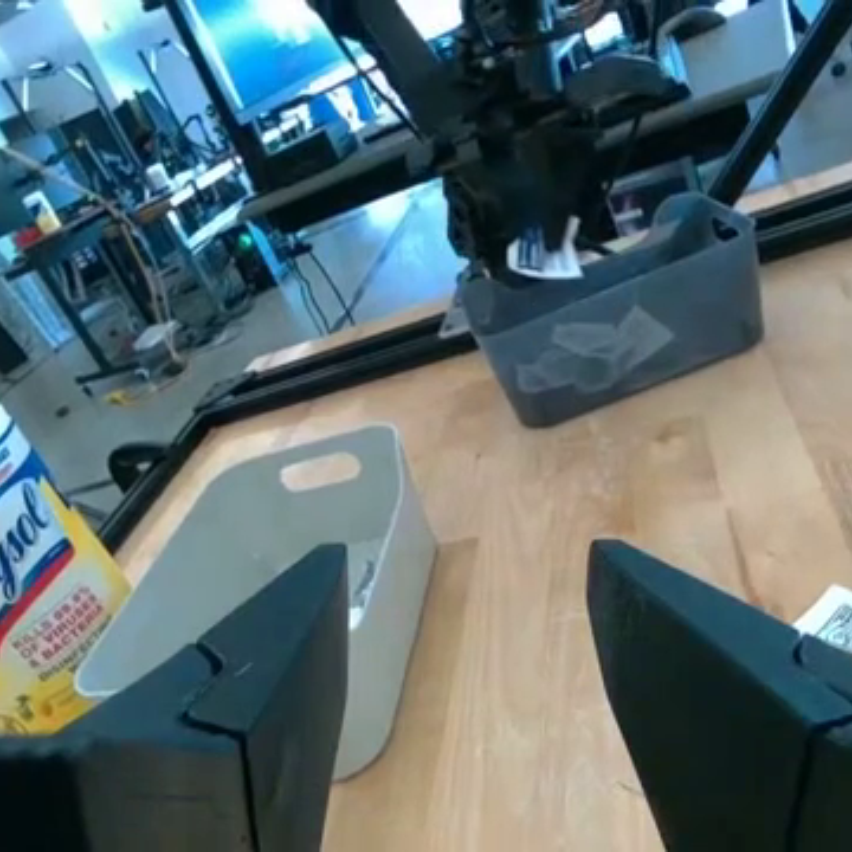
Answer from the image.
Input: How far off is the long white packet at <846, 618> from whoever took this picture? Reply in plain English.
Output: 30.8cm.
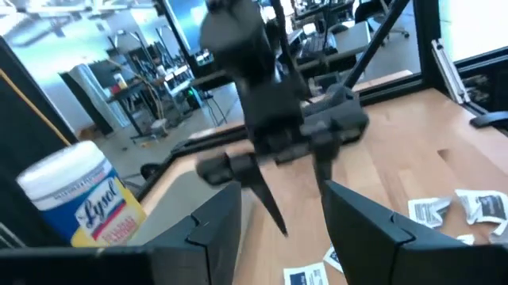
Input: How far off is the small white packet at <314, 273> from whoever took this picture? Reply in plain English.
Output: 30.0cm.
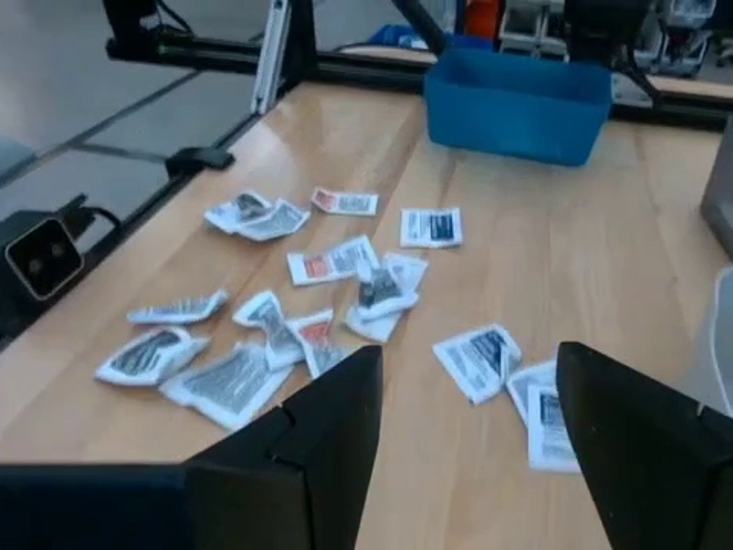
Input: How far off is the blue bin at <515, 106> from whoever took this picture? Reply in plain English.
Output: 47.4cm.
